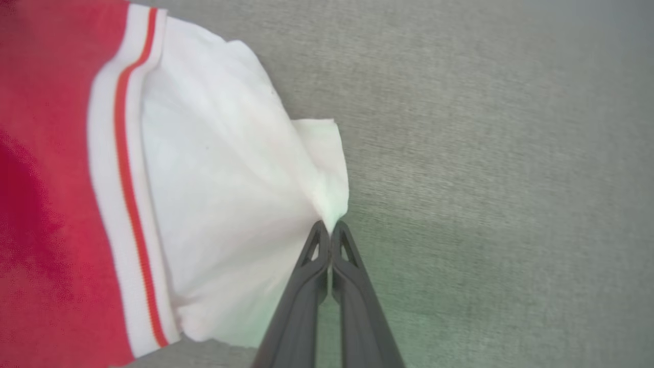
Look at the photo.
Along the camera's viewing axis, the garment located at (224, 204) is 11.6 centimeters out.
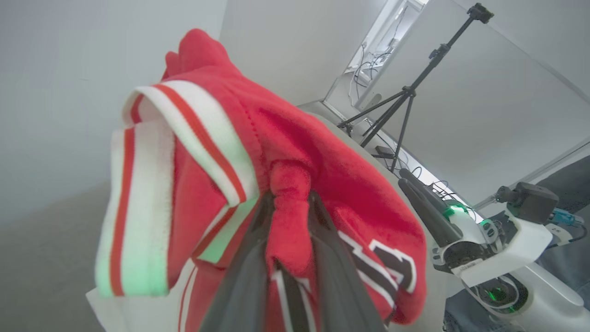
Along the camera's viewing axis, the surface at (50, 318) is 17.2 centimeters out.
